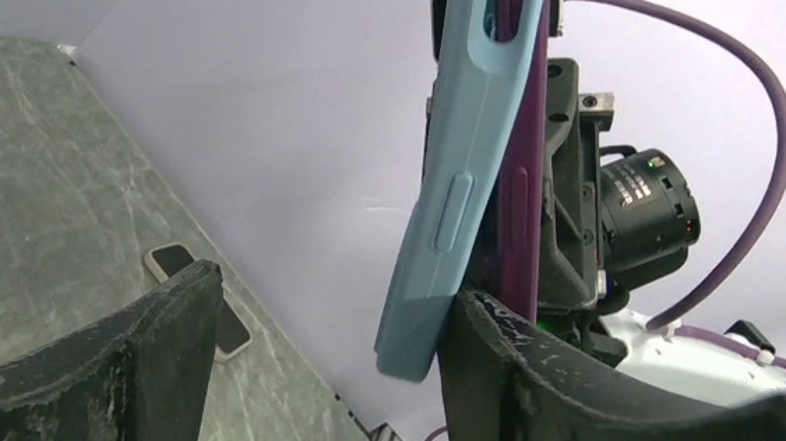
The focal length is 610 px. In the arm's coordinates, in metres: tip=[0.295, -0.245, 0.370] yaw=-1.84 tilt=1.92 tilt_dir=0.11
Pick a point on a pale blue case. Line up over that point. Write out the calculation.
Pale blue case: pixel (482, 64)
Spot straight below the gripper: below the picture
Error right in the picture: about -0.021 m
Error up in the picture: about -0.033 m, after correcting for the viewing angle (in raw pixels, the point is above the landing spot)
Picture right, in the arm's axes = (cos(yaw), sin(yaw)) = (cos(-1.84), sin(-1.84)) = (-0.266, -0.964)
Picture up, in the arm's axes = (-sin(yaw), cos(yaw)) = (0.964, -0.266)
Move = error right * picture right + error up * picture up = -0.021 * (-0.266, -0.964) + (-0.033) * (0.964, -0.266) = (-0.026, 0.029) m
Goal = tip + move = (0.295, -0.245) + (-0.026, 0.029) = (0.269, -0.216) m
Length of the move = sqrt((-0.026)^2 + 0.029^2) = 0.039 m
Lined up already (within 0.02 m)? 0.039 >= 0.02, so no
